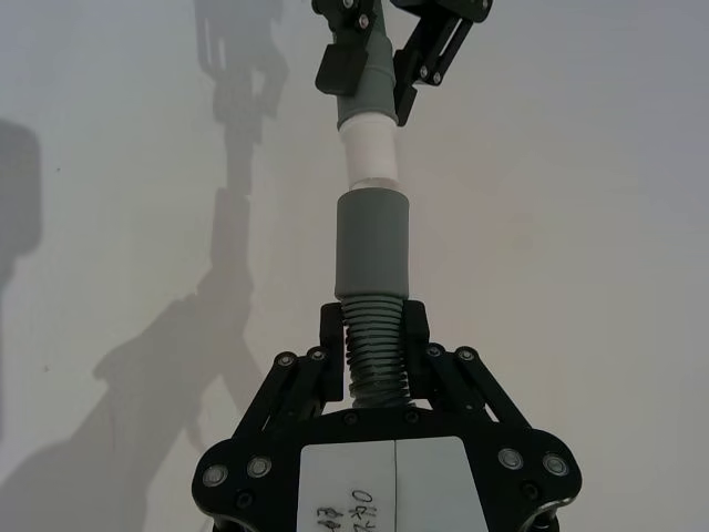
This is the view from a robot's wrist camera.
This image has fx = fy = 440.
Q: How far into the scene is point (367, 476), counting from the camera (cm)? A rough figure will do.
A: Around 10 cm.
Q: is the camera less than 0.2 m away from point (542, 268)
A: No.
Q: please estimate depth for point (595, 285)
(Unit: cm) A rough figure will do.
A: Around 38 cm.
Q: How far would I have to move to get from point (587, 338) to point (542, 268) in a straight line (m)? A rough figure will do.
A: Around 0.07 m.
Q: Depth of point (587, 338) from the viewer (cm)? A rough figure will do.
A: Around 38 cm.
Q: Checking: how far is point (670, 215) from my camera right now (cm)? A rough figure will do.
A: Around 39 cm.
